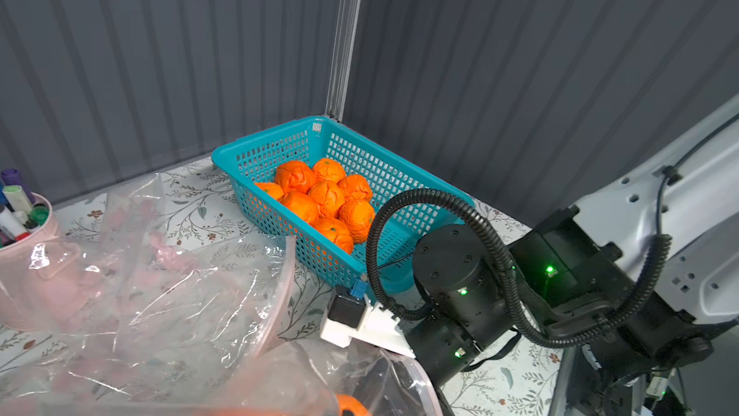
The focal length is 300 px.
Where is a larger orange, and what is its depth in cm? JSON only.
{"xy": [325, 192], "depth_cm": 50.3}
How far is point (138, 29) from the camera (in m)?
0.468
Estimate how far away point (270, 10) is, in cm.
61.8
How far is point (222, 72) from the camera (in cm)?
60.6
